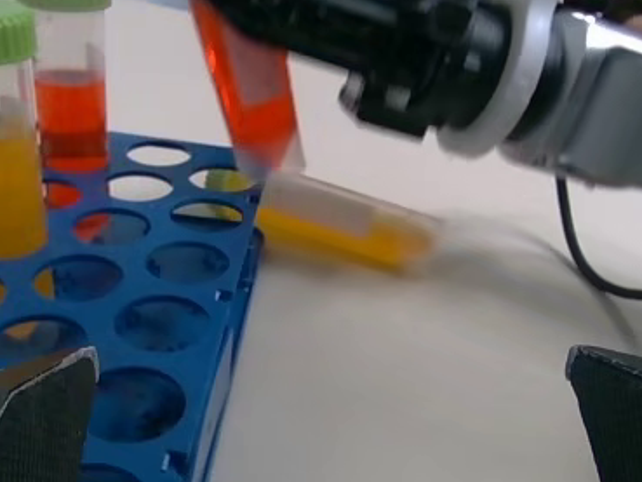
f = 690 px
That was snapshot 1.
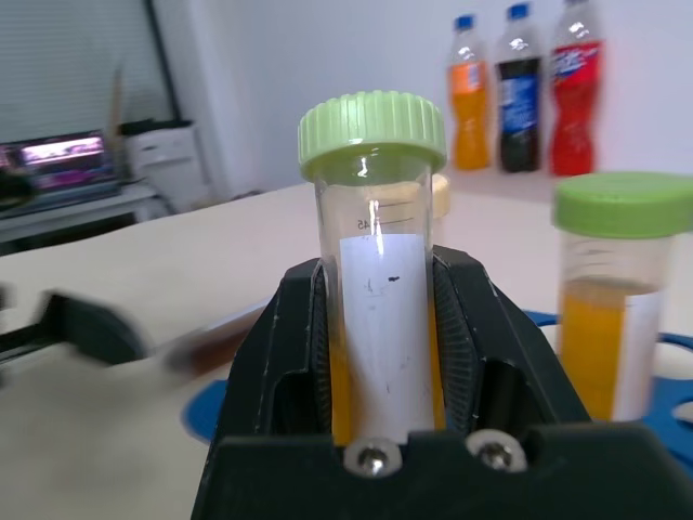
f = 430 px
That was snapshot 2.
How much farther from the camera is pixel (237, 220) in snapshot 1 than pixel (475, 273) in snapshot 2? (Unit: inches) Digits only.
7.1
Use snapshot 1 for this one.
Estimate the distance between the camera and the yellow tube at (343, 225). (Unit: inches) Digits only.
12.9
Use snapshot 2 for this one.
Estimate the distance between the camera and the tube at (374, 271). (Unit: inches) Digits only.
3.3
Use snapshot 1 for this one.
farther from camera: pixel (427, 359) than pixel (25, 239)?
yes
